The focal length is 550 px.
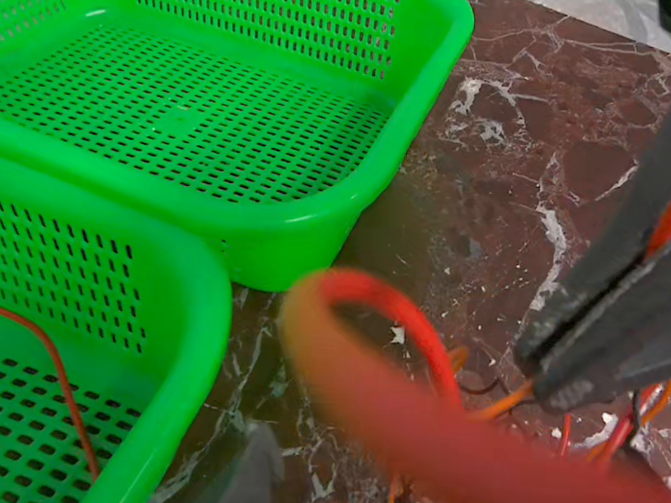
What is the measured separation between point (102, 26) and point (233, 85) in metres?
0.143

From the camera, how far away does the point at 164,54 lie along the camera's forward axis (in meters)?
0.470

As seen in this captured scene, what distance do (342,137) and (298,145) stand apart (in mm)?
33

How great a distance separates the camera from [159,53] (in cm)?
47.4

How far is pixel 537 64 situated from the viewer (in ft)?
1.550

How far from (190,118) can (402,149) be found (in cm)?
21.1

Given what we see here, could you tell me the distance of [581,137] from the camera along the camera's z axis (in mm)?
414

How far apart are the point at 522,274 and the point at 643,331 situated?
0.253 m

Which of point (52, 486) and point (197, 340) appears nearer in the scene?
point (197, 340)

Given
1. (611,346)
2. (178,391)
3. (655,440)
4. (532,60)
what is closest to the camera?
(611,346)

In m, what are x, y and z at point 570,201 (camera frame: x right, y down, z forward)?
(0.171, -0.033, 0.374)

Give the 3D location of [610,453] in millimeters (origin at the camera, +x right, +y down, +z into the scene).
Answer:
(134, 91, 260)

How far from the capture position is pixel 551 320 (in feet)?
0.353

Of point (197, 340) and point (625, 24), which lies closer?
point (197, 340)

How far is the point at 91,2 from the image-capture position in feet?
1.632

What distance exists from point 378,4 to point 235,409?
0.918 feet

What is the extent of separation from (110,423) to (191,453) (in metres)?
0.041

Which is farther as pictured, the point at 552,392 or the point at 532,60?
the point at 532,60

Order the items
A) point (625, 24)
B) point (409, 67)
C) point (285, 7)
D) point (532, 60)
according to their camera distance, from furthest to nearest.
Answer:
point (625, 24)
point (532, 60)
point (285, 7)
point (409, 67)

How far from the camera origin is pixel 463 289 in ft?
1.104

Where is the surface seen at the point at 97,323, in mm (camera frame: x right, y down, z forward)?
(-112, 30, 303)

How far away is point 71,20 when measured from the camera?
491 millimetres

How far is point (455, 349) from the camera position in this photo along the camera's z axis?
0.314 meters
